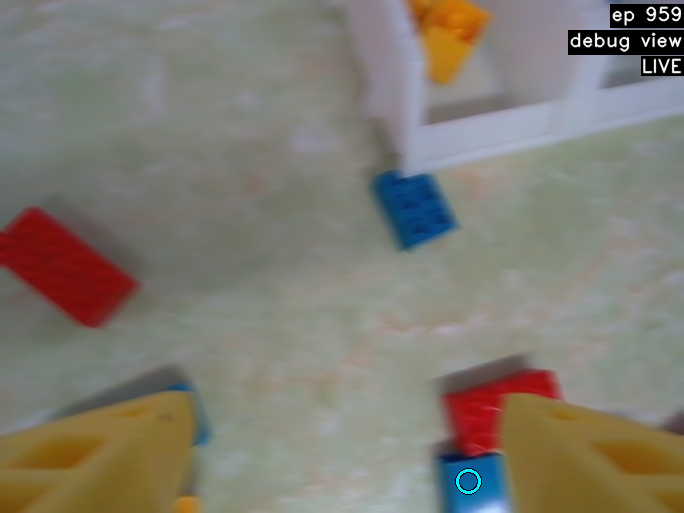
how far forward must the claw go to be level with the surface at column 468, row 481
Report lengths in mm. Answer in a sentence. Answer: The approach-axis offset between the TCP and the surface at column 468, row 481 is 72 mm.
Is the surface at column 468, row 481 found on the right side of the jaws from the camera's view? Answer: yep
